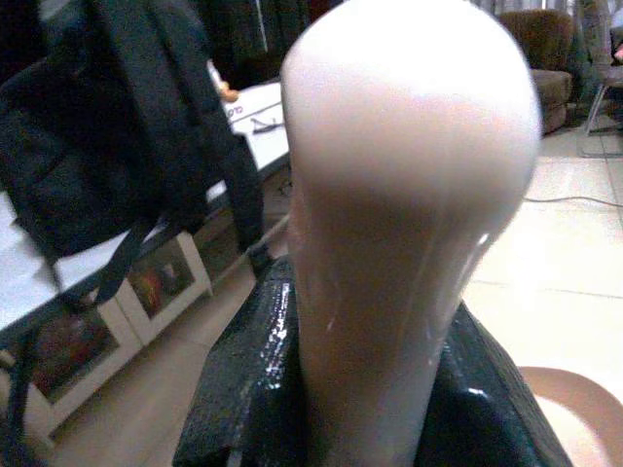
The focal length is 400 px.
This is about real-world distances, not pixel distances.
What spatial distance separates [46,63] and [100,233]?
18.5 centimetres

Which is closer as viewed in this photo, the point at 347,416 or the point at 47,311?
the point at 347,416

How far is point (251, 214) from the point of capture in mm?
499

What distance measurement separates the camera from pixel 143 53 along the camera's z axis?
1.280 feet

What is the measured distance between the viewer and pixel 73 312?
40.7cm

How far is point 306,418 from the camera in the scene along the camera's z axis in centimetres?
6.2

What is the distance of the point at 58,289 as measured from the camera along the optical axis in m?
0.406

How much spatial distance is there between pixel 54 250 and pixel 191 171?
181mm

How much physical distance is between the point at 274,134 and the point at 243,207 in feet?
1.104

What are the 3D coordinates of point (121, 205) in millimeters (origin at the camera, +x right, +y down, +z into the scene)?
(-226, -33, 463)

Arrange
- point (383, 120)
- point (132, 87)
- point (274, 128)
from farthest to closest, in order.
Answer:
1. point (274, 128)
2. point (132, 87)
3. point (383, 120)

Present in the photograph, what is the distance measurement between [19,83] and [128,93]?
11.7 centimetres

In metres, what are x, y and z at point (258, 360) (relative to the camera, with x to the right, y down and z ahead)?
(-0.008, 0.018, 0.057)

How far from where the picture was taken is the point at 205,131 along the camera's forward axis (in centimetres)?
44.7

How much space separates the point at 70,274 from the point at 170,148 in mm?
175

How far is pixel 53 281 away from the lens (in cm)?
42.3

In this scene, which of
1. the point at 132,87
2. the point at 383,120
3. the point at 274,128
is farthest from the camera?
the point at 274,128

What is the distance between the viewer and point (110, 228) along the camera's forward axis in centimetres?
46.6

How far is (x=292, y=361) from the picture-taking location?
5.8cm

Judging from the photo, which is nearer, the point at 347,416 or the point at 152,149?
the point at 347,416

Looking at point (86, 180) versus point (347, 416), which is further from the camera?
point (86, 180)

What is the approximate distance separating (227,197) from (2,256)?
0.312 m

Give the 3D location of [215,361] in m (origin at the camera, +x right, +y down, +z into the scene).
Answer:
(-0.015, 0.020, 0.061)
